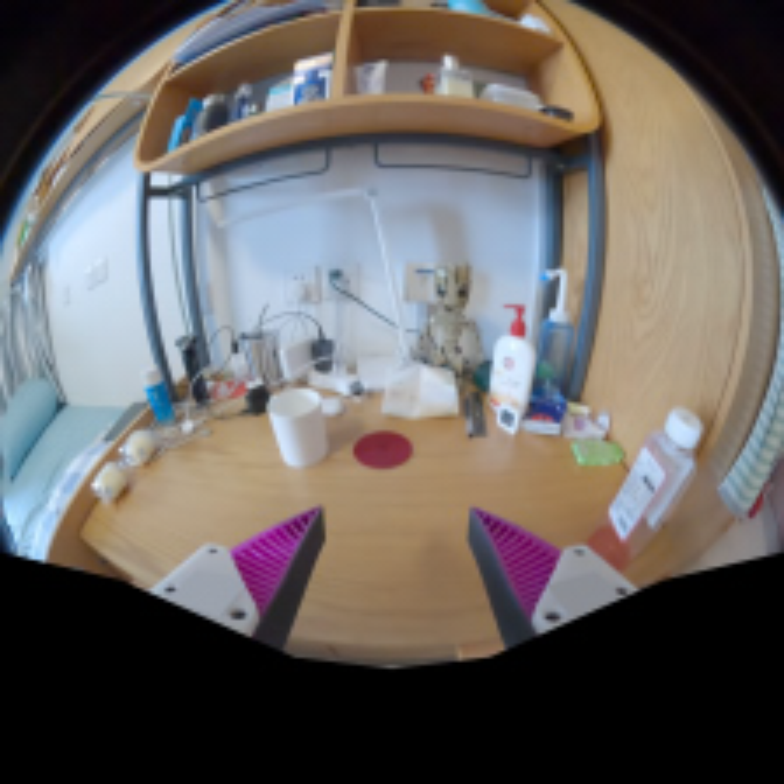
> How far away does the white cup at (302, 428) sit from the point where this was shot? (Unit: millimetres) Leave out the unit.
383
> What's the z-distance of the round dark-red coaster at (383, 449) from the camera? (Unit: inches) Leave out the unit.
17.6
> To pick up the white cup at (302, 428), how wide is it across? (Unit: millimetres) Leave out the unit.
66
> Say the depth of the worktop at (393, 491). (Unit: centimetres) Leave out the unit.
37.5
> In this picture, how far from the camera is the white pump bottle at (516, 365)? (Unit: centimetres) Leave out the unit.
46.0
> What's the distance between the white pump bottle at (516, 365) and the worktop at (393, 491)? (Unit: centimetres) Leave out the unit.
27.1
